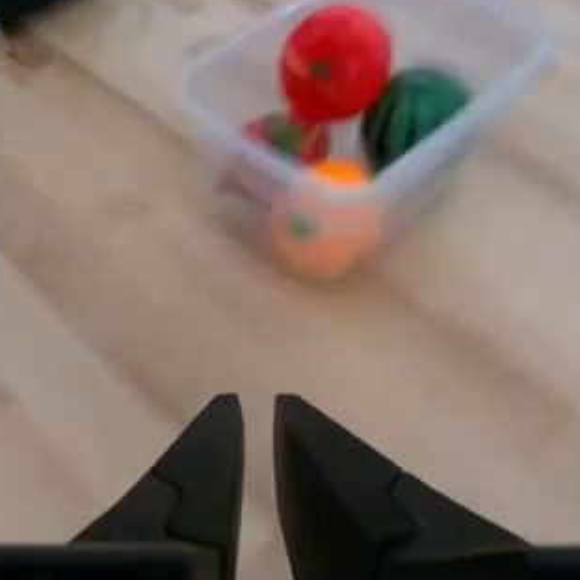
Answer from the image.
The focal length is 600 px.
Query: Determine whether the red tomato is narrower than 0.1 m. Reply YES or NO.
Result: YES
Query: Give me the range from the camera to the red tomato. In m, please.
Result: 0.300 m
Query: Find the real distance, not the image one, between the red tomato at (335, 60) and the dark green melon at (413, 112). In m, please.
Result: 0.049 m
